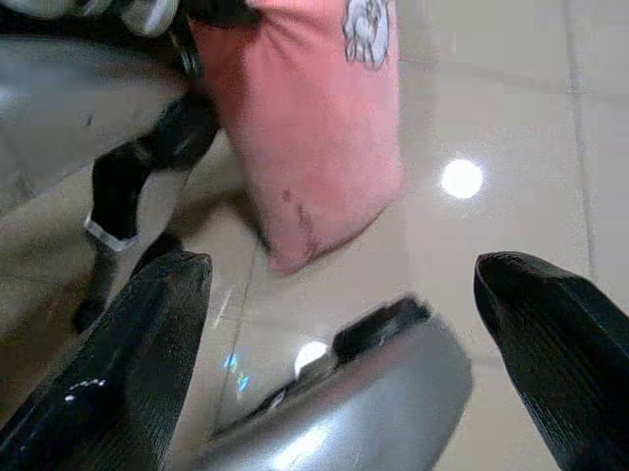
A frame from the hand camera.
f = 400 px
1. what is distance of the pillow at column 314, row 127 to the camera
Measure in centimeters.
45.7
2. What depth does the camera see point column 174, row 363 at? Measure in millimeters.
79
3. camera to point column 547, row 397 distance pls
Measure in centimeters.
7.5
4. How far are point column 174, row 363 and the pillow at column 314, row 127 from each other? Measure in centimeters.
40.6
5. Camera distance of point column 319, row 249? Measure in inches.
24.6
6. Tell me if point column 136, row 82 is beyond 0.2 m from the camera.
Yep
